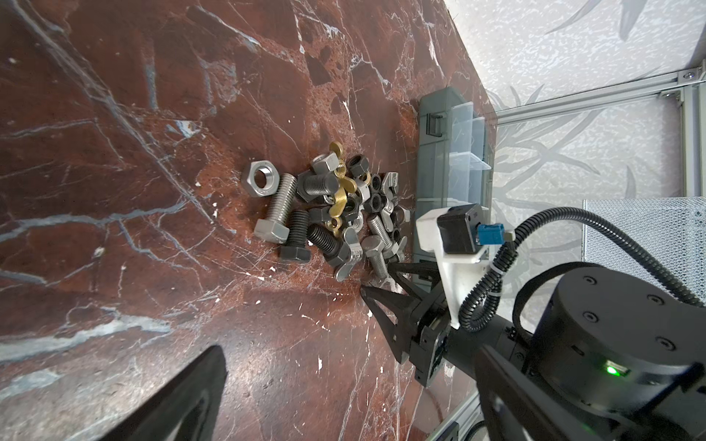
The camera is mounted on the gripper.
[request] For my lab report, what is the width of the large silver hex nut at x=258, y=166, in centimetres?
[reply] I'd estimate 2.7 centimetres.
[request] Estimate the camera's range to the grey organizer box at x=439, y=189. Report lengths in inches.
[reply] Maybe 13.6 inches.
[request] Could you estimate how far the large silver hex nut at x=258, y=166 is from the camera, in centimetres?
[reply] 17.6 centimetres.
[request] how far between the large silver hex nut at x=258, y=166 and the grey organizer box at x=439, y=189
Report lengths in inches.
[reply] approx 10.0 inches
